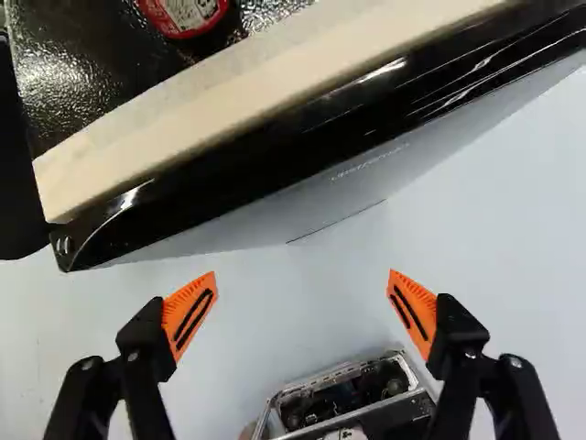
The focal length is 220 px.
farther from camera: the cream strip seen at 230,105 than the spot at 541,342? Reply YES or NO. NO.
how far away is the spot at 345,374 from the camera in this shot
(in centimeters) 83 centimeters.
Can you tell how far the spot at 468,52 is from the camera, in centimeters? 13 centimeters.
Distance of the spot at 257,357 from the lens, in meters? 0.92 meters.
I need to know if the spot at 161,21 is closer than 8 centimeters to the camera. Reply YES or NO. NO.
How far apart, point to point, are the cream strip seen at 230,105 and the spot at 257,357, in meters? 1.01 meters.
